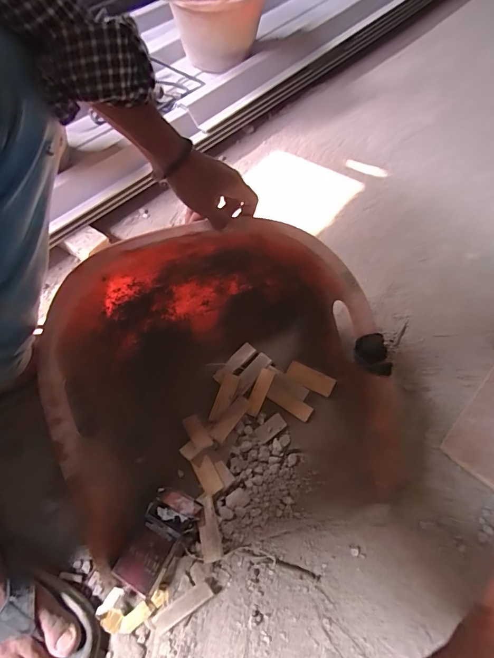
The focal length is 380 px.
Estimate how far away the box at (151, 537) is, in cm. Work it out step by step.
Edge pixels: (185, 493), (128, 588)
True size: about 13.0 cm
Apparent size = sqrt((185 - 128)^2 + (588 - 493)^2) = 111 px
Distance = focal length * true size / apparent size = 380 * 13.0 / 111 = 44.5 cm
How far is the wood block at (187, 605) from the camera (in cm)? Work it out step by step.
Edge pixels: (153, 629), (211, 586)
True size: about 8.2 cm
Apparent size = sqrt((211 - 153)^2 + (629 - 586)^2) = 72 px
Distance = focal length * true size / apparent size = 380 * 8.2 / 72 = 43.3 cm
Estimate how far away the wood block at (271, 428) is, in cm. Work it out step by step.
Edge pixels: (257, 439), (283, 418)
True size: about 4.6 cm
Apparent size = sqrt((283 - 257)^2 + (439 - 418)^2) = 33 px
Distance = focal length * true size / apparent size = 380 * 4.6 / 33 = 53.0 cm
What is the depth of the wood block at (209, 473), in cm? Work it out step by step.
Edge pixels: (198, 455), (216, 494)
True size: about 5.5 cm
Apparent size = sqrt((216 - 198)^2 + (494 - 455)^2) = 43 px
Distance = focal length * true size / apparent size = 380 * 5.5 / 43 = 48.6 cm
